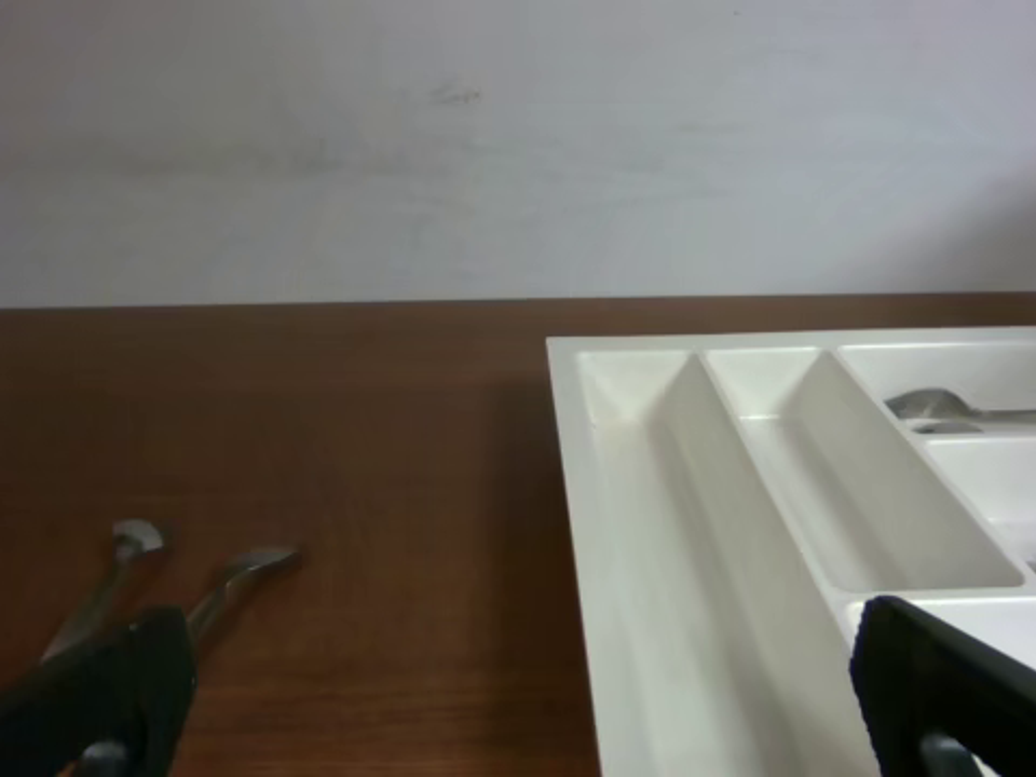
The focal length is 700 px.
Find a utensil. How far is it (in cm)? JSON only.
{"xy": [141, 538], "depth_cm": 35.3}
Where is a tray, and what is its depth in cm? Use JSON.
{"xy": [769, 503], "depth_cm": 31.0}
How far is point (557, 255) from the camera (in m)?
0.604
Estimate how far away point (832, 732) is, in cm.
24.6
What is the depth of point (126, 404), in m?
0.473
